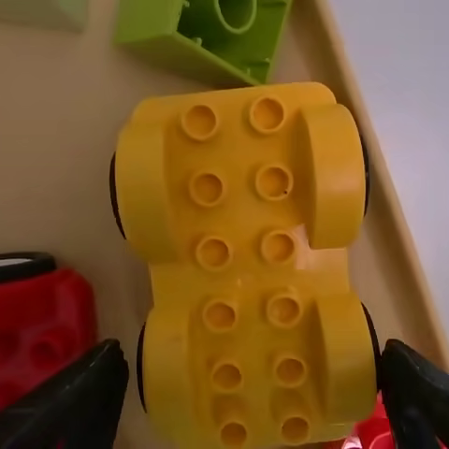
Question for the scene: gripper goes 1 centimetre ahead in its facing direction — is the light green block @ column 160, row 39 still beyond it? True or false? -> True.
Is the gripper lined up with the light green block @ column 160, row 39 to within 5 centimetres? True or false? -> False.
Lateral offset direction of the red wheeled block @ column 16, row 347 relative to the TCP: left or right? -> Looks like left.
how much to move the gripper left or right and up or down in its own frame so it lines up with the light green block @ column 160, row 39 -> Move 2.1 centimetres left and 7.5 centimetres up.
